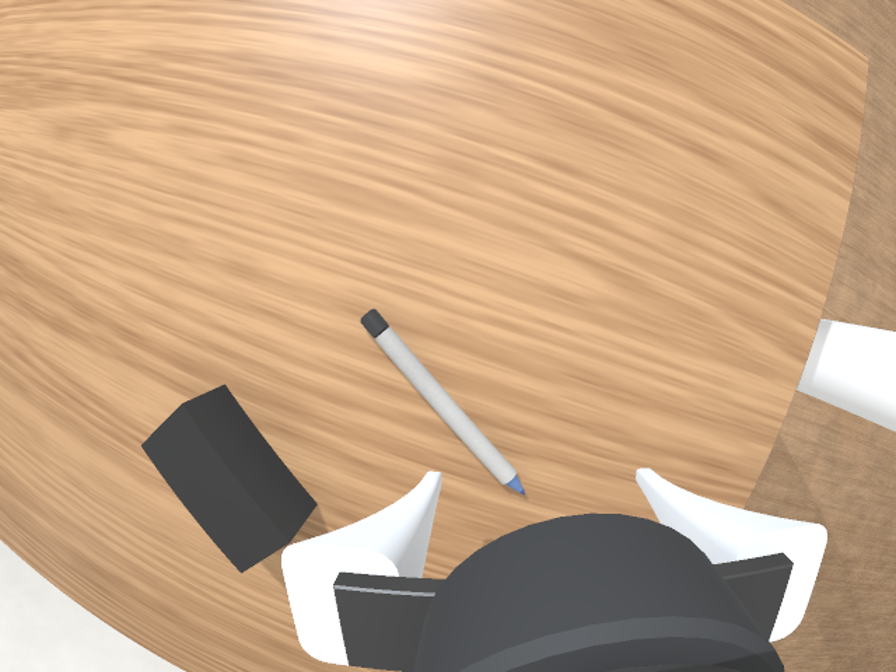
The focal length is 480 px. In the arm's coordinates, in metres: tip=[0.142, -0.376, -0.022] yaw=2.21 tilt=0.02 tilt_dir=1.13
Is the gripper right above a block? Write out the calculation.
Block: pixel (230, 478)
Going straight down, the gripper lands at: (529, 432)
Gap right in the image ≈ -0.132 m
Gap up in the image ≈ -0.013 m
Image right, in the arm's axes = (cos(yaw), sin(yaw)) = (cos(2.21), sin(2.21)) = (-0.597, 0.803)
Image up, in the arm's axes = (-sin(yaw), cos(yaw)) = (-0.803, -0.597)
Move = gap right × image right + gap up × image up = -0.132 × (-0.597, 0.803) + (-0.013) × (-0.803, -0.597) = (0.089, -0.098) m
Goal = tip + move = (0.142, -0.376) + (0.089, -0.098) = (0.231, -0.474) m
Length of the move = √(0.089² + (-0.098)²) = 0.132 m
Lined up (within 0.02 m)? 0.132 ≥ 0.02, so no
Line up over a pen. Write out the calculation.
Pen: pixel (440, 399)
Going straight down, the gripper lands at: (529, 432)
Gap right in the image ≈ -0.040 m
Gap up in the image ≈ 0.018 m
Image right, in the arm's axes = (cos(yaw), sin(yaw)) = (cos(2.21), sin(2.21)) = (-0.597, 0.803)
Image up, in the arm's axes = (-sin(yaw), cos(yaw)) = (-0.803, -0.597)
Move = gap right × image right + gap up × image up = -0.040 × (-0.597, 0.803) + 0.018 × (-0.803, -0.597) = (0.009, -0.043) m
Goal = tip + move = (0.142, -0.376) + (0.009, -0.043) = (0.151, -0.419) m
Length of the move = √(0.009² + (-0.043)²) = 0.044 m
Lined up already (within 0.02 m)? 0.044 ≥ 0.02, so no
